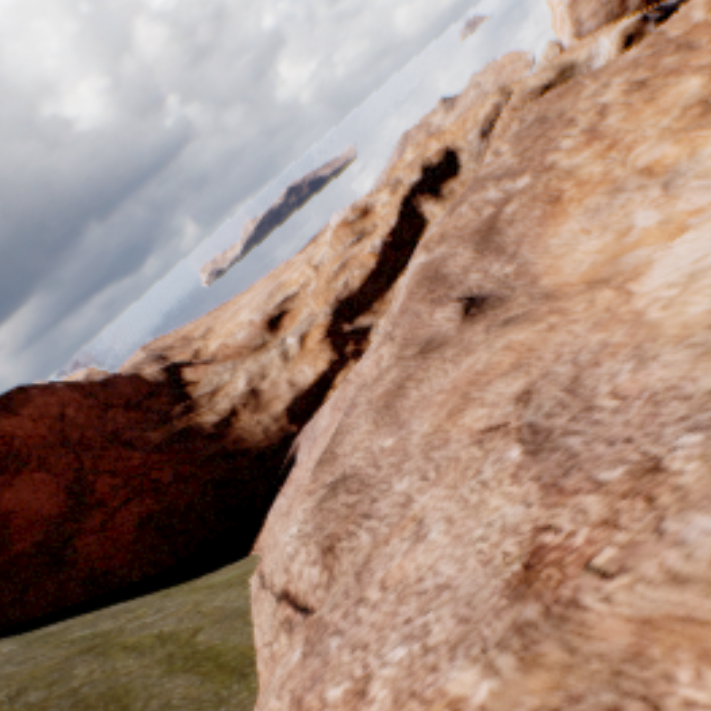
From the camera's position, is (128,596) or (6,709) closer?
(6,709)

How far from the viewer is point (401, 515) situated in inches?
455

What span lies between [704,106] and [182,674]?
17.9 metres

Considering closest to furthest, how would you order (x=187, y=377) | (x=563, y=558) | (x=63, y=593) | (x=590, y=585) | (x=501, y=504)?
1. (x=590, y=585)
2. (x=563, y=558)
3. (x=501, y=504)
4. (x=63, y=593)
5. (x=187, y=377)

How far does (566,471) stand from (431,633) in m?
2.59

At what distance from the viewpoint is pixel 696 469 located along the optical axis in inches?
302

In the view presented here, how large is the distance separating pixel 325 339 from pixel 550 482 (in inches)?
1042

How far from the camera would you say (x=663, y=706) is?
16.8 ft

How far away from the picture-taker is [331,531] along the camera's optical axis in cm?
1242

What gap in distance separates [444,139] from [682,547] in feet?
143

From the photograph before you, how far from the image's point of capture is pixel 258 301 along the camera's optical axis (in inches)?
1887

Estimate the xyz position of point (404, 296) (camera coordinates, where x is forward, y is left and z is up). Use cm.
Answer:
(2245, -120, 129)

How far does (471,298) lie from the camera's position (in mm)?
19960

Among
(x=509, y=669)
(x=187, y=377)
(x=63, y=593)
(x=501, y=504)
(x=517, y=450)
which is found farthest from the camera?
(x=187, y=377)

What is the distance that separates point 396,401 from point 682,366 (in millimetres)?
7104

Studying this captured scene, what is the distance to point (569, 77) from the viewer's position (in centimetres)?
3519

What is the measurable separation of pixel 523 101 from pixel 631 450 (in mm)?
28454

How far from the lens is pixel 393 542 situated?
10.8m

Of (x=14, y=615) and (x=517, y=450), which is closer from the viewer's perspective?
(x=517, y=450)

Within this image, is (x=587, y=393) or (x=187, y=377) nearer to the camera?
(x=587, y=393)

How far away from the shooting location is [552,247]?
20.1 metres

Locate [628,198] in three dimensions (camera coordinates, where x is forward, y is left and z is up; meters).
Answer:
(20.11, -5.96, 3.21)

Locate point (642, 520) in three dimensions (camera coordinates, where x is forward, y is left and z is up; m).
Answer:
(7.33, -2.46, -1.45)
